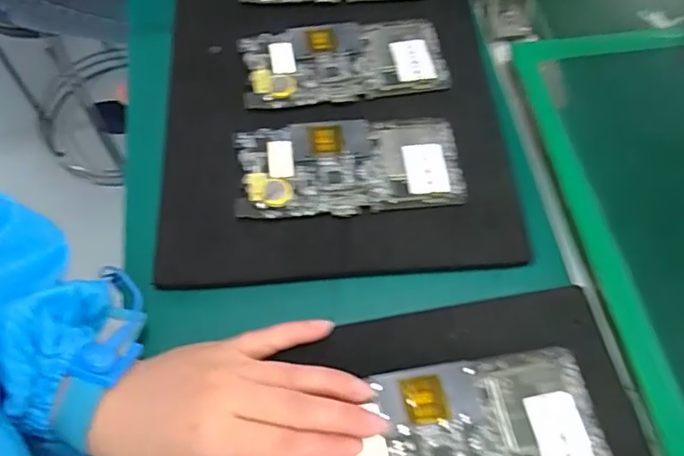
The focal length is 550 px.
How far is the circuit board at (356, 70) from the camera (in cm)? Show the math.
Endpoints: (245, 74), (441, 51)
Actual span ≈ 15.3 cm
Span in the image = √((441 - 245)² + (74 - 51)²) = 197 px
Depth = focal length · actual span / span in the image = 550 · 15.3 / 197 = 42.7 cm
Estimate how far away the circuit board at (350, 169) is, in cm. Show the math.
Endpoints: (240, 179), (460, 166)
Actual span ≈ 15.5 cm
Span in the image = √((460 - 240)² + (179 - 166)²) = 220 px
Depth = focal length · actual span / span in the image = 550 · 15.5 / 220 = 38.8 cm
